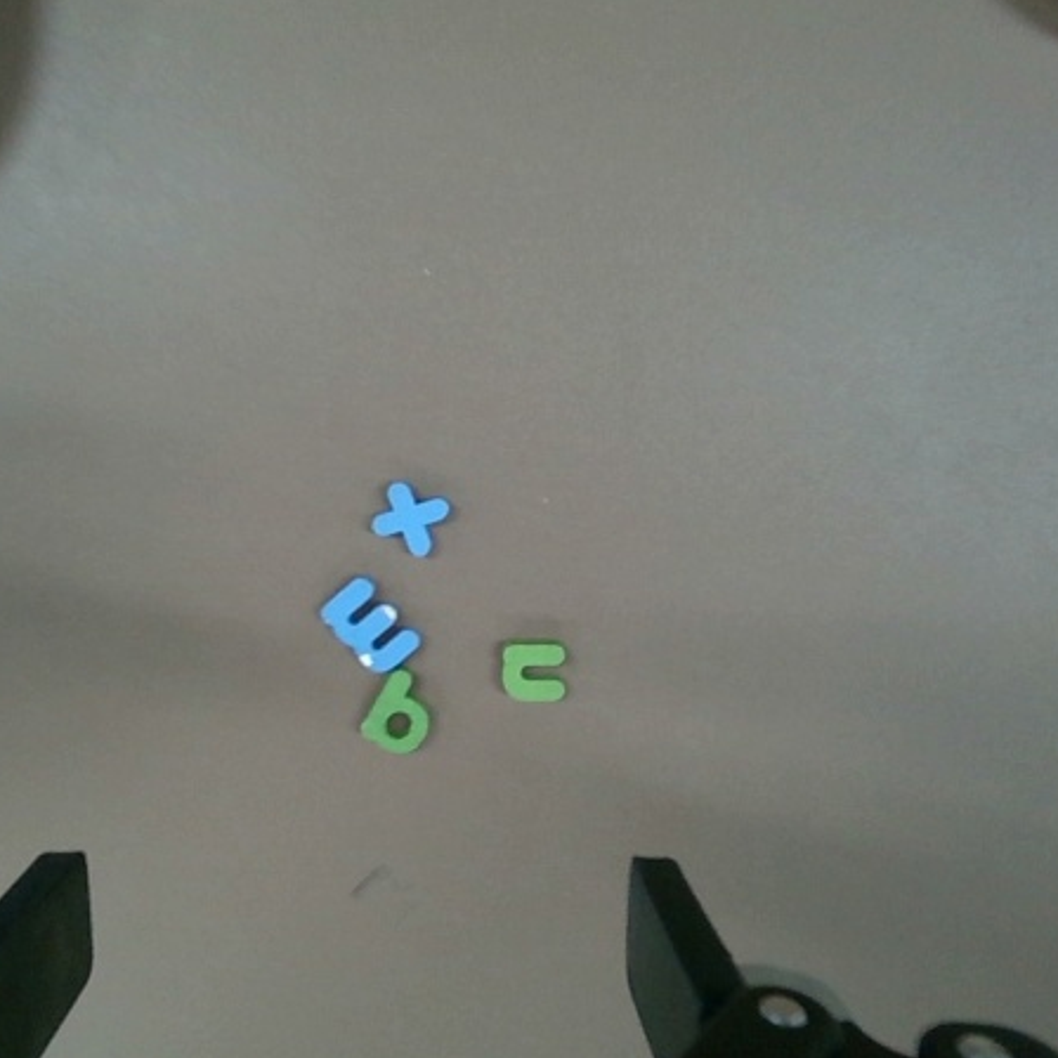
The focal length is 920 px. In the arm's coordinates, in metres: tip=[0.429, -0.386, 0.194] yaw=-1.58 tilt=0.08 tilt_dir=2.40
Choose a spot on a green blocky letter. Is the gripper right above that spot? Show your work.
Green blocky letter: at (395, 707)
Where the gripper would land: (418, 644)
Error right in the picture ≈ -0.010 m
Error up in the picture ≈ -0.027 m
Picture right, in the arm's axes = (cos(yaw), sin(yaw)) = (cos(-1.58), sin(-1.58)) = (-0.009, -1.000)
Picture up, in the arm's axes = (-sin(yaw), cos(yaw)) = (1.000, -0.009)
Move = error right * picture right + error up * picture up = -0.010 * (-0.009, -1.000) + (-0.027) * (1.000, -0.009) = (-0.027, 0.010) m
Goal = tip + move = (0.429, -0.386) + (-0.027, 0.010) = (0.402, -0.376) m
Length of the move = sqrt((-0.027)^2 + 0.010^2) = 0.029 m
Lined up (within 0.02 m)? 0.029 >= 0.02, so no
